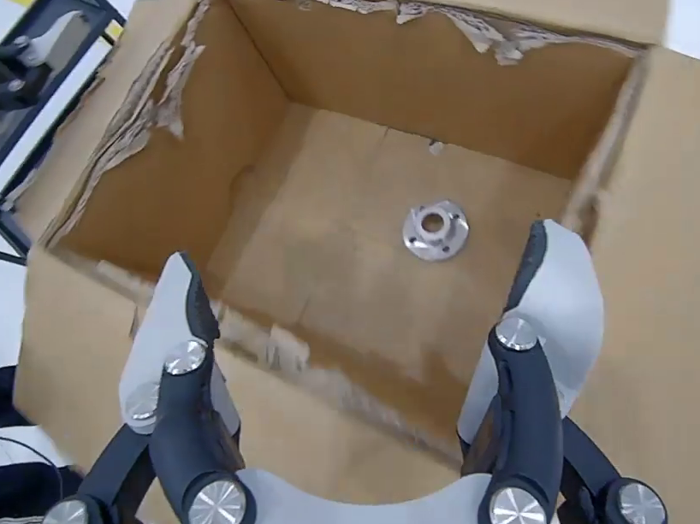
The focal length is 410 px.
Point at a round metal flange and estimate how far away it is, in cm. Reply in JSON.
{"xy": [435, 232], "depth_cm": 36.0}
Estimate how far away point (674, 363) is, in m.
0.17
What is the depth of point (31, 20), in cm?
114.9
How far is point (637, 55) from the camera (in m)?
0.21
